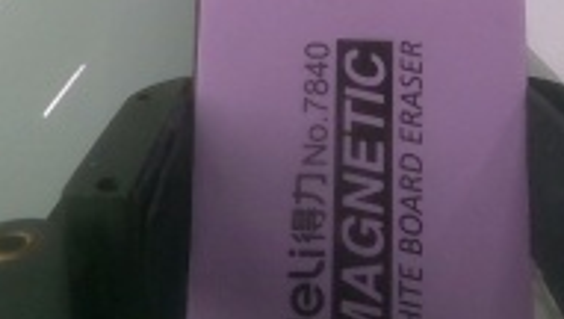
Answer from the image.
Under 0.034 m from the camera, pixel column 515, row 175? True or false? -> false
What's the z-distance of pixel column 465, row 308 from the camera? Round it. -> about 0.08 m
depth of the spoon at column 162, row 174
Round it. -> not visible
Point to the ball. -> not in frame
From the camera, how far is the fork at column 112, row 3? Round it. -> not in the image
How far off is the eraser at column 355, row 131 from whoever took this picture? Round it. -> about 0.08 m
